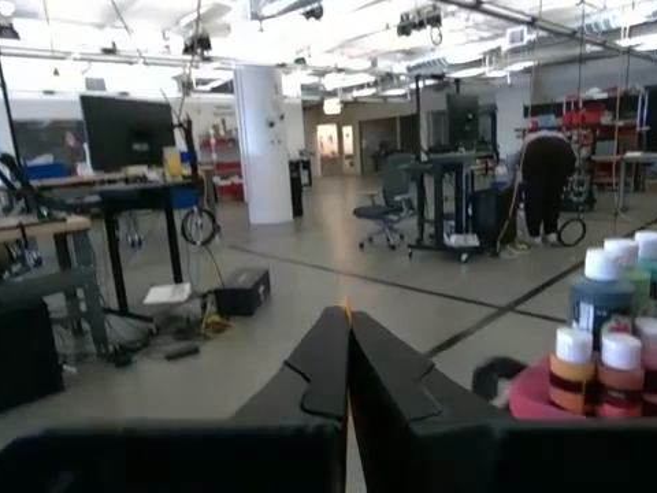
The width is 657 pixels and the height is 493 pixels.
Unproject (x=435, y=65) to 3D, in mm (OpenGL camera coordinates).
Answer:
(1376, 2335, -5789)

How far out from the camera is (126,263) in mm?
4376

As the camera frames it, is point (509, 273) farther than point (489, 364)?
Yes

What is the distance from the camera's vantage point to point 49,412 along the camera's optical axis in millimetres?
2006

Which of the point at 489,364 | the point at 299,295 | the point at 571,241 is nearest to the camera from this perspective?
the point at 489,364

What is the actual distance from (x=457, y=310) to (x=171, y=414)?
189.0 cm

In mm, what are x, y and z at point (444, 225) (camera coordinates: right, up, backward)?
(1126, 206, -4411)

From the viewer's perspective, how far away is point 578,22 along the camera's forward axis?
5482mm

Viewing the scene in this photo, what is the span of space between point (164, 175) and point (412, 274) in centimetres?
211.0

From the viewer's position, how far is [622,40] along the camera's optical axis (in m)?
5.513

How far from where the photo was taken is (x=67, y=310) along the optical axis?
258.2 centimetres

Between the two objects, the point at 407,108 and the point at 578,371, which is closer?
the point at 578,371

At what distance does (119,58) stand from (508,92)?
4.883 meters

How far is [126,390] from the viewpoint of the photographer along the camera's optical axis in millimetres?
2178

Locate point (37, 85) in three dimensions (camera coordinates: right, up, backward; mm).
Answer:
(-3369, 1863, -4931)

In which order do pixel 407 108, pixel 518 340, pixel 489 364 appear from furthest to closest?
1. pixel 407 108
2. pixel 518 340
3. pixel 489 364

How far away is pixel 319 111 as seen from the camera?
6117mm

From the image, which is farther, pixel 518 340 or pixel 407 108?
pixel 407 108

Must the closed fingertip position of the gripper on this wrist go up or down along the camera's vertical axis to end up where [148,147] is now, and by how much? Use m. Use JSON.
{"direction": "up", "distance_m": 0.659}

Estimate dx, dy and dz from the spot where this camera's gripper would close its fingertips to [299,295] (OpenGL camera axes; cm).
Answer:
(-23.9, -36.1, -336.2)

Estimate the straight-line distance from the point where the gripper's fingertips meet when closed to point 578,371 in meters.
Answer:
0.353

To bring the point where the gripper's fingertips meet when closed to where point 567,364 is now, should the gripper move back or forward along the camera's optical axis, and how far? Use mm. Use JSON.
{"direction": "forward", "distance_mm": 277}

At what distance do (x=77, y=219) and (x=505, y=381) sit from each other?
2511mm

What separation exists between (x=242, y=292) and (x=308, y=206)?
3.524 metres

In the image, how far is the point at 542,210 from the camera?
14.599 ft

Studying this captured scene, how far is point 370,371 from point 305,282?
3.668 metres

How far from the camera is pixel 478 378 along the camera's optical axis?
495mm
